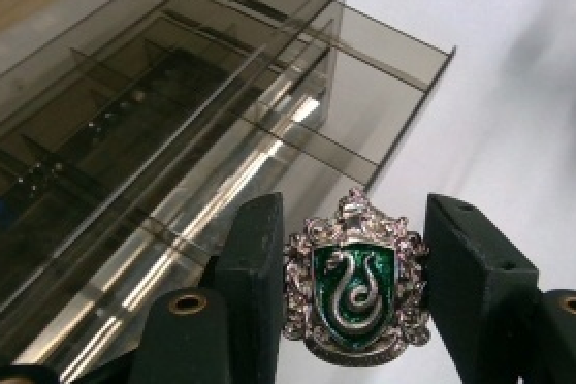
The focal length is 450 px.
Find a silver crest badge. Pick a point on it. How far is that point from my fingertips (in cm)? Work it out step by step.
Where the fingertips would meet: pixel (354, 232), depth ≈ 11.4 cm
Silver crest badge: pixel (356, 314), depth ≈ 8.4 cm
Ahead = object depth − fingertip depth = 8.4 − 11.4 = -3.0 cm
Right of the fingertips ≈ -0.2 cm
Down from the fingertips ≈ 1.4 cm
Distance = √(ahead² + right² + down²) = √((-3.0)² + (-0.2)² + 1.4²) = 3.3 cm
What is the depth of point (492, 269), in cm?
7.0
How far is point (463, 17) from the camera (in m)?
0.396
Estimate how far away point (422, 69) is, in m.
0.229
